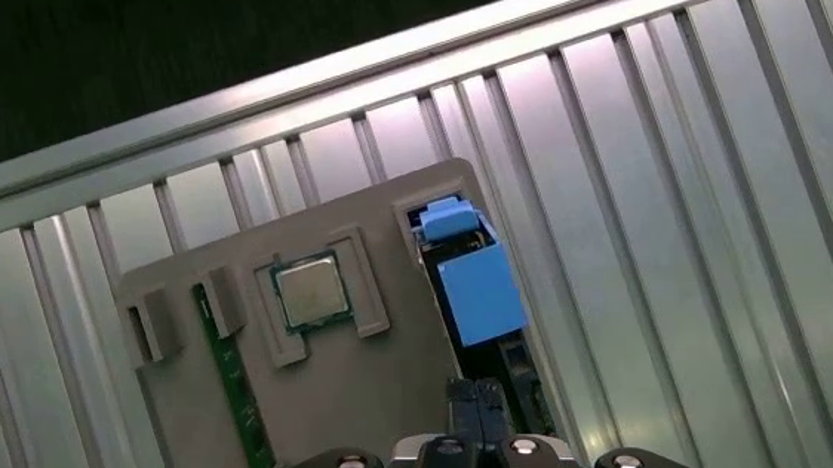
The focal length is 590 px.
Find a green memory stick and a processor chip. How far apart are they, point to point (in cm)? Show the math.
Green memory stick: at (231, 385), depth ≈ 30.0 cm
Processor chip: at (307, 293), depth ≈ 31.0 cm
Offset across the image ≈ 5.9 cm
Depth offset = 31.0 − 30.0 = 1.0 cm
Total distance = √(offset across the image² + depth offset²) = √(5.9² + 1.0²) = 6.0 cm
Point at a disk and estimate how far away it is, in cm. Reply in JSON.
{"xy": [475, 288], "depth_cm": 17.4}
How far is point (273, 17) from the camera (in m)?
1.177
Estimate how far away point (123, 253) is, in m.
0.328
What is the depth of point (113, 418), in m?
0.321
